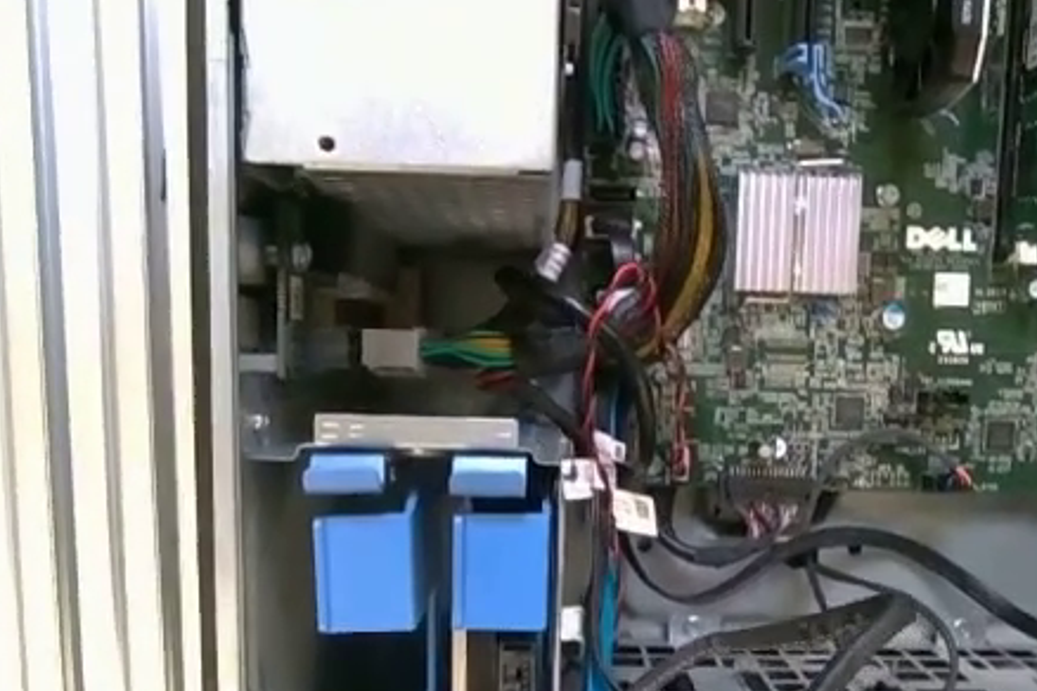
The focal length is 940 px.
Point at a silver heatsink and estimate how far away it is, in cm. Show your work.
Location: (799, 214)
Endpoints: (797, 169), (797, 294)
Span in pixels = 294 − 169 = 125 px
True span ≈ 4.3 cm
Distance = focal length × true span / span in pixels = 940 × 4.3 / 125 = 32.3 cm
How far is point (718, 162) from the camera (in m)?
0.328
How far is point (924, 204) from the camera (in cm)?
33.5
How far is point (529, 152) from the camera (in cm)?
18.7
